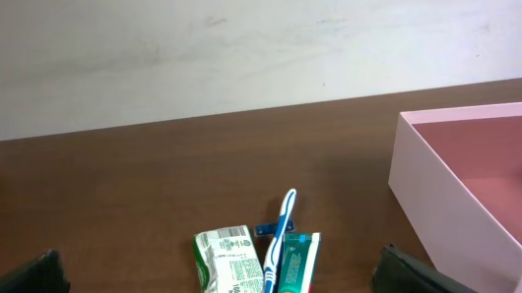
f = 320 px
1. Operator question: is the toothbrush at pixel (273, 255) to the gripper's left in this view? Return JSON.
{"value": false}
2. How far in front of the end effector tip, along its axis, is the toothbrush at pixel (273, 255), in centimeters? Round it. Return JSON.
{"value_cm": 14}
